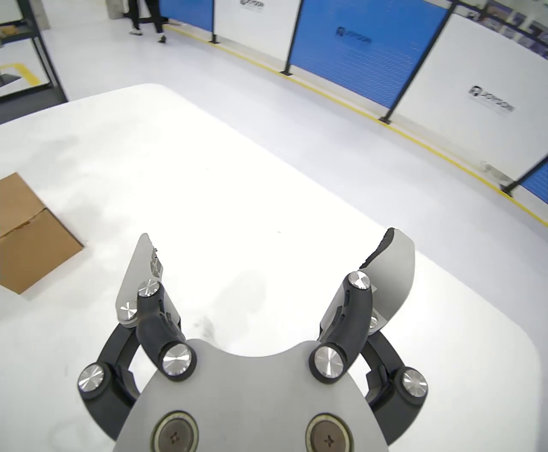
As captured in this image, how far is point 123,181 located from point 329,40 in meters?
2.802

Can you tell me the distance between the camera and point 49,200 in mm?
298

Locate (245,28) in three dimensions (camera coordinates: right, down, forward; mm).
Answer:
(-200, -2633, 2589)

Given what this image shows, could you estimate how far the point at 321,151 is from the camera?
5.606 feet

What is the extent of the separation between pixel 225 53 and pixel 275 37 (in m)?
0.773

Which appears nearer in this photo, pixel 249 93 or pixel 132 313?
pixel 132 313

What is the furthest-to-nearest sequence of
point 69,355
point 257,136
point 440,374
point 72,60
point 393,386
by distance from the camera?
point 72,60 → point 257,136 → point 440,374 → point 69,355 → point 393,386

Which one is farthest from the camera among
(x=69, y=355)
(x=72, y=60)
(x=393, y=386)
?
(x=72, y=60)

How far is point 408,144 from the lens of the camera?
2.027m

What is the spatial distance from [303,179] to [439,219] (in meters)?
1.605

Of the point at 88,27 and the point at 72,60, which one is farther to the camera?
the point at 88,27

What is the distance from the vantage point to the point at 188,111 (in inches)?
19.13

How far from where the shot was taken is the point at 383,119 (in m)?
2.251

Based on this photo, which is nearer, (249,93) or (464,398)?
(464,398)

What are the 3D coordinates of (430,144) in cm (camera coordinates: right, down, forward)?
(187.4, -87.2, 210.4)

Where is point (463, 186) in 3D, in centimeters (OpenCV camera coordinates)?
(188.5, -35.0, 173.9)

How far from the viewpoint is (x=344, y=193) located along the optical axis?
56.55 inches

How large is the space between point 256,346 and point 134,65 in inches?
120.43

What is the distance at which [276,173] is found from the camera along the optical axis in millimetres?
401

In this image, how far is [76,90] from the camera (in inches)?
68.43

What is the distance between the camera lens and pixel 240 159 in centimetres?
41.1

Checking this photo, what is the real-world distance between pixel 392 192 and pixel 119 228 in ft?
5.747

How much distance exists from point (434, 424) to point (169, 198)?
0.448 meters
